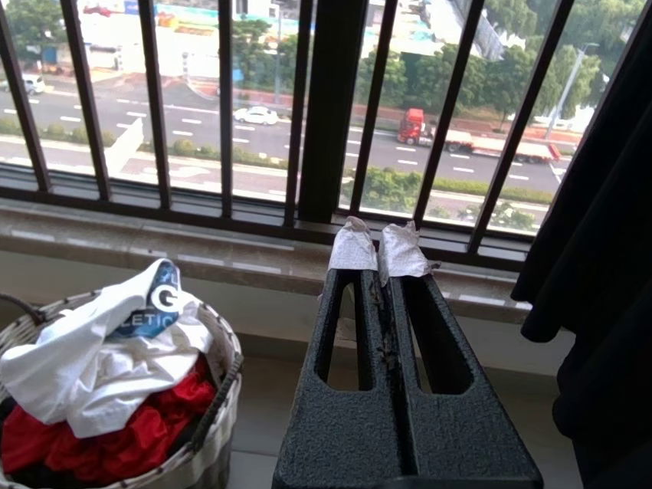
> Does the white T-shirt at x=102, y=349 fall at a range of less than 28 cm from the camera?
No.
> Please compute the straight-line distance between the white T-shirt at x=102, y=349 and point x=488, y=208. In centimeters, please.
Around 76.9 cm.
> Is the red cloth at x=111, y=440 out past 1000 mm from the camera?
No.
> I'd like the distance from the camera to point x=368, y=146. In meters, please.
Around 0.988 m.
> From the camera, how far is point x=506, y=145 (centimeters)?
Around 94.8 cm.
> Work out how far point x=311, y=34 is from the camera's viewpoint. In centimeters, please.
Around 85.1 cm.
